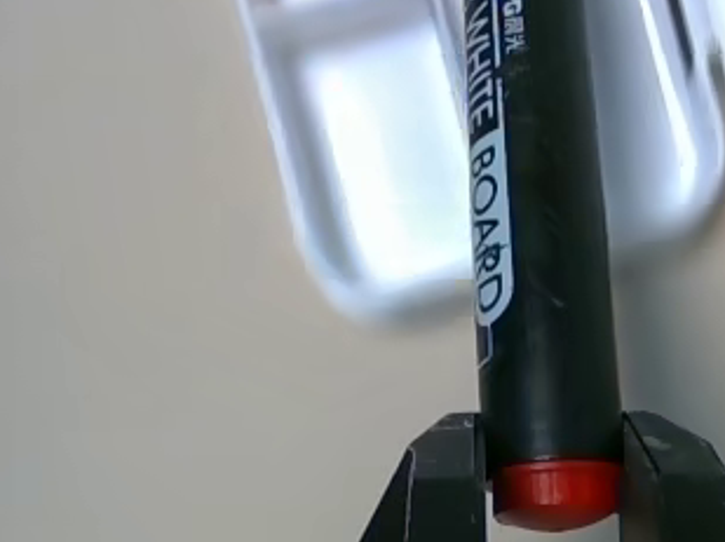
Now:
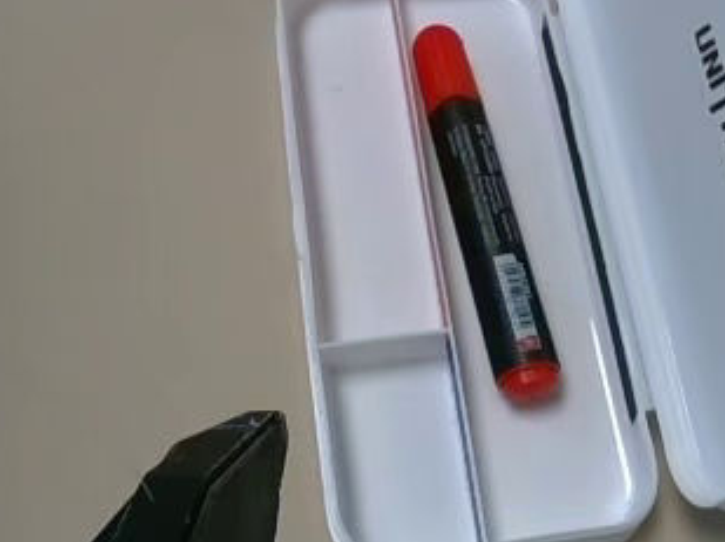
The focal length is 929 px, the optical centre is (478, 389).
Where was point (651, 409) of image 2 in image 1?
[713, 52]
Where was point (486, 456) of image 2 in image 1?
hidden
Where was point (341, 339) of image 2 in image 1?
out of view
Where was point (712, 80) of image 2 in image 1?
out of view
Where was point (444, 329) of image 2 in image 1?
out of view
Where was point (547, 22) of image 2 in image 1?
out of view
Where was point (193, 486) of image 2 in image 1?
on the gripper
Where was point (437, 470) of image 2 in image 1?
[432, 167]
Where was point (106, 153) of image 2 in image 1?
out of view
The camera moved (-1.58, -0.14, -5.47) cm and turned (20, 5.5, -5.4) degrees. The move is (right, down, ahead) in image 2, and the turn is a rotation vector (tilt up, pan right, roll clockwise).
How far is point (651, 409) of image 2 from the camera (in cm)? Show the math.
Match in image 1: (713, 52)
Lens distortion: small
Corrected for the turn = (713, 52) rotated by (-20, -5.5, 5.4) degrees = (623, 410)
Disparity in x = 623 - 651 = -28 px
Pixels from centre = 623 - 478 = 145 px
Depth = (focal length * move right - pixels from centre * move ahead) / disparity = (929 * (-1.58) - 145 * (-5.47)) / (-28) = (-1467.82 - (-793.15)) / (-28) = -674.67 / (-28) = 24.1 cm
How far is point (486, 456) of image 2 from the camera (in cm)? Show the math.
Match in image 1: hidden, so can't triangulate
Depth by eye ~ 24.8 cm
